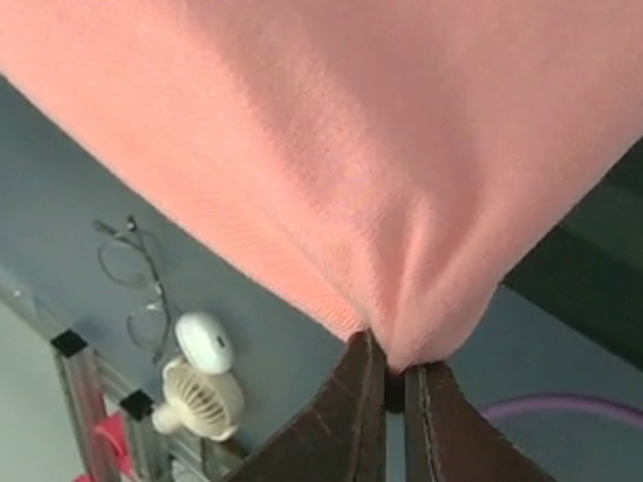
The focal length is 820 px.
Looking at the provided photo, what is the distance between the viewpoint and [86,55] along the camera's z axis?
0.161 metres

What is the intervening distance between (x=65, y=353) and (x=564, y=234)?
0.631 meters

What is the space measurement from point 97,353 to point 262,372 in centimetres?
28.7

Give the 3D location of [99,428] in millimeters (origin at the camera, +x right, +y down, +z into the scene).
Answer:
(-238, 203, 914)

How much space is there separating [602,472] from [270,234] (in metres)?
0.330

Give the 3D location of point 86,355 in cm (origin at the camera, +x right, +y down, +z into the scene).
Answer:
(-23.6, 11.6, 85.8)

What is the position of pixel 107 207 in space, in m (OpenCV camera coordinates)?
(-0.164, -0.026, 0.657)

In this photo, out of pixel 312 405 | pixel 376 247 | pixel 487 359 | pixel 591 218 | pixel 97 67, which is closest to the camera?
pixel 312 405

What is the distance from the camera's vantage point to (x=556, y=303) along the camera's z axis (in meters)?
0.374

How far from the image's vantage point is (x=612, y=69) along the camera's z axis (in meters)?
0.163

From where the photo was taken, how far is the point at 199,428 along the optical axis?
0.669 metres

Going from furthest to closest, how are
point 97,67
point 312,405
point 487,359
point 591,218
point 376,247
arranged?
1. point 487,359
2. point 591,218
3. point 97,67
4. point 376,247
5. point 312,405

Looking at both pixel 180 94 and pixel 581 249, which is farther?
pixel 581 249

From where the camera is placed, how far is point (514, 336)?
406mm

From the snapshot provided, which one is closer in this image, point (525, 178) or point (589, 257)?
point (525, 178)

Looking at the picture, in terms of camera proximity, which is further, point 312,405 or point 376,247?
point 376,247

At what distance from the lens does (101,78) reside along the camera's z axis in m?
0.160

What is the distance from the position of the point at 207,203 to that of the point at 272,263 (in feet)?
0.057

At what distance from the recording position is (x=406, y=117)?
0.474ft

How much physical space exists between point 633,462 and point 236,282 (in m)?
0.293

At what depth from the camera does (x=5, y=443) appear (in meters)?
2.574

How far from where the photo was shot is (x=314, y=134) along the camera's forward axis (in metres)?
0.140

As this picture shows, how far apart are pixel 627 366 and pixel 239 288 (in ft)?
0.963
